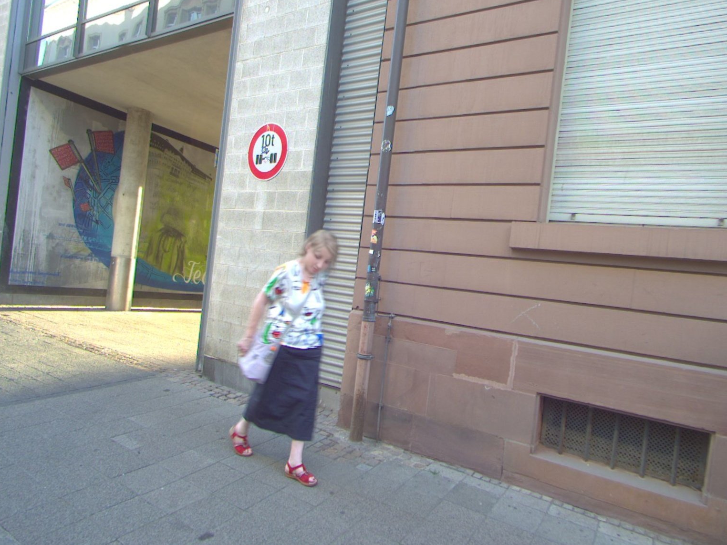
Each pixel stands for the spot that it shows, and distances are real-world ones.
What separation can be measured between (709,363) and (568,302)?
34.5 inches

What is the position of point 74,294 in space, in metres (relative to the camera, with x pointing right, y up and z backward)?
(-6.10, -0.46, -10.15)

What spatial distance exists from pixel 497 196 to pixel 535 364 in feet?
4.10

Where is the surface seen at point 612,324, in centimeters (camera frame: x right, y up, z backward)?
(167, -34, -309)

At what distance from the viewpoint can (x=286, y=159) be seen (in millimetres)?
4836

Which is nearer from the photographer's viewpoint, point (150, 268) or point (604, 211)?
point (604, 211)

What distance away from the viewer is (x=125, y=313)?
1021cm

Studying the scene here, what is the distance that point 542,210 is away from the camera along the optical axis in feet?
11.2

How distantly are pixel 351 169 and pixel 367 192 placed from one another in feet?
1.37

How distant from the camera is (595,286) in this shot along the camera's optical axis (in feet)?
10.4

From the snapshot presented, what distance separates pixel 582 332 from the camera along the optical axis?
3202 mm

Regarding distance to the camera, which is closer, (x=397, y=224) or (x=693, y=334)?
(x=693, y=334)

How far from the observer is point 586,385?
10.2ft

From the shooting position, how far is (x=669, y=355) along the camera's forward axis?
9.54ft

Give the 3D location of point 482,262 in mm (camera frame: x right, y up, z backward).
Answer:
(922, 76, -3608)

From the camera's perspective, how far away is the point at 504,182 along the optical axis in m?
3.57

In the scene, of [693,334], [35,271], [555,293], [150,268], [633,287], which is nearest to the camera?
[693,334]

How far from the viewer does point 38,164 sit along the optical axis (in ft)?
31.0

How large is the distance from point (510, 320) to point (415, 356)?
0.81 meters

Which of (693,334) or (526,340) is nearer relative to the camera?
(693,334)

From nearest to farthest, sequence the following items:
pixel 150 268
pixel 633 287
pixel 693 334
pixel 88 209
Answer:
pixel 693 334 < pixel 633 287 < pixel 88 209 < pixel 150 268

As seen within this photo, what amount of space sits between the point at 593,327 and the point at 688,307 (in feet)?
1.84

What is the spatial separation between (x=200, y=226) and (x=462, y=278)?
10.3 m
